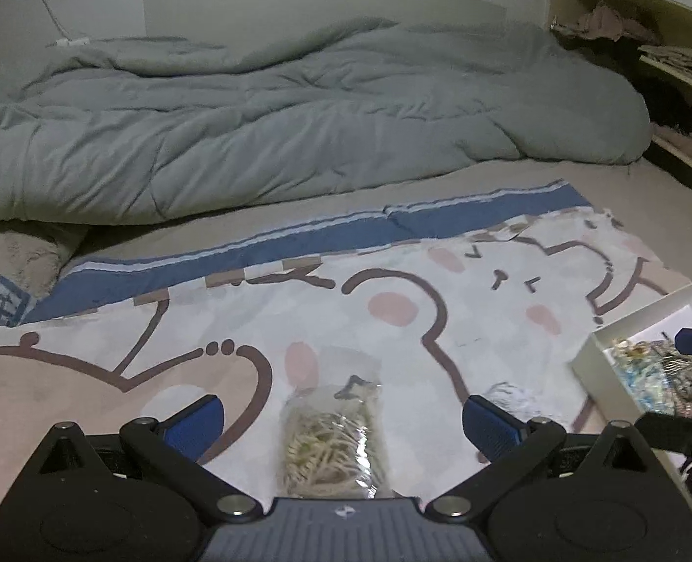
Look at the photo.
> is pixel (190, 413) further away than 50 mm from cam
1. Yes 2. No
1
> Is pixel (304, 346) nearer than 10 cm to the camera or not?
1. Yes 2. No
2
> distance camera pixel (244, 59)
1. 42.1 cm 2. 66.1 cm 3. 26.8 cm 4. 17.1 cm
2
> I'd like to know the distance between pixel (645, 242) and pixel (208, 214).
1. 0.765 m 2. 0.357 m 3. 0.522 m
1
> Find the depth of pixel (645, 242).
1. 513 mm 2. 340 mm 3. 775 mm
1
